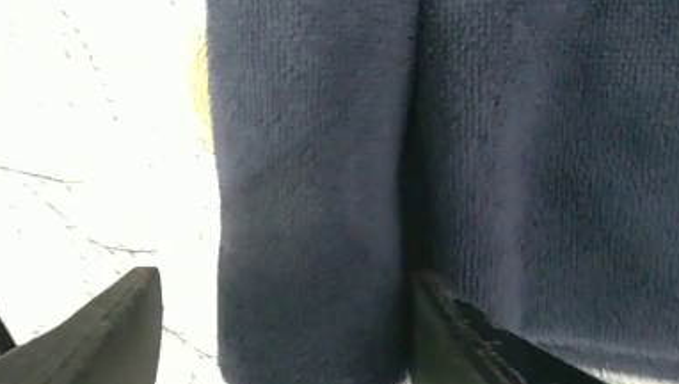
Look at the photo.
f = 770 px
Prompt: dist the roll @ (x=308, y=164) to the spot at pixel (x=183, y=287)?
Response: roughly 83 mm

Prompt: In terms of distance from the camera, by what margin does the spot at pixel (x=183, y=287) exceed the spot at pixel (x=544, y=82)?
Response: roughly 59 mm

Prompt: Are the camera and the spot at pixel (x=431, y=278) less than 100 mm apart?
Response: no

Prompt: Camera-to-spot at pixel (x=116, y=228) range?
Response: roughly 201 mm

Prompt: The roll @ (x=308, y=164) is how far from the camera?
Response: roughly 129 mm

